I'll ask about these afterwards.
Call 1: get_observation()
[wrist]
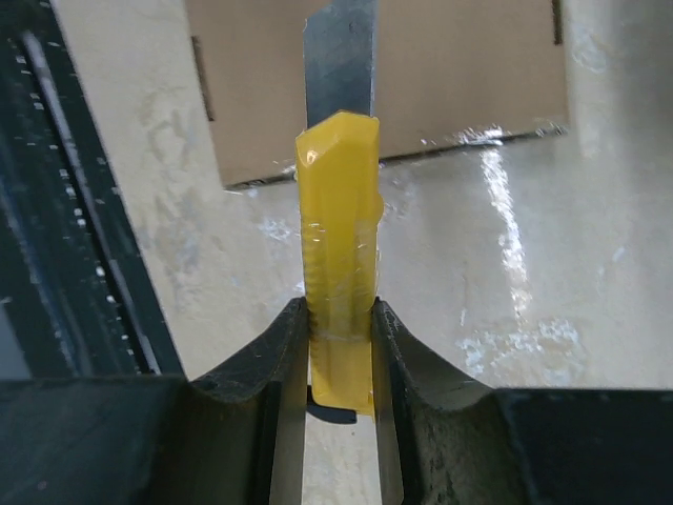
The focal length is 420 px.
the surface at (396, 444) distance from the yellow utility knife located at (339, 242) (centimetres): 6.3
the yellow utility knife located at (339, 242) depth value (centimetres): 12.3
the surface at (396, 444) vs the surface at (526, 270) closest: surface at (396, 444)
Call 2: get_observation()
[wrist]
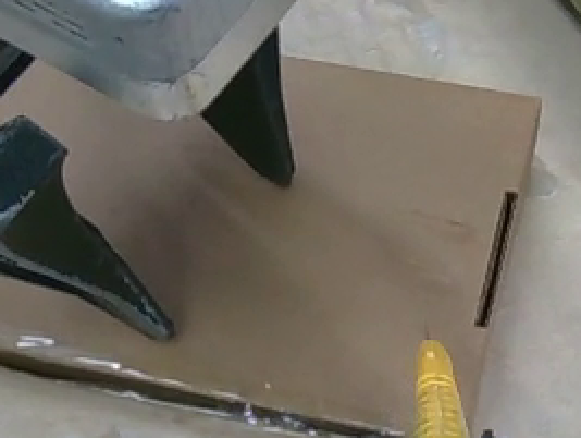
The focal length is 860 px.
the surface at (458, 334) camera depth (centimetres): 25.9
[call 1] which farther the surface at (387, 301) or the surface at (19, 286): surface at (19, 286)
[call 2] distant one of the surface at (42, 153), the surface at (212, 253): surface at (212, 253)
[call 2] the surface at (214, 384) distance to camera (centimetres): 26.7
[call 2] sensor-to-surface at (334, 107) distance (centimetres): 30.9
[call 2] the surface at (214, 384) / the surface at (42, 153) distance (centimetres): 10.2
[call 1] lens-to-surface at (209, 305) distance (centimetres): 32.0
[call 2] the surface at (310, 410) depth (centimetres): 25.6
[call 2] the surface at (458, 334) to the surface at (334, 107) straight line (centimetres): 9.6
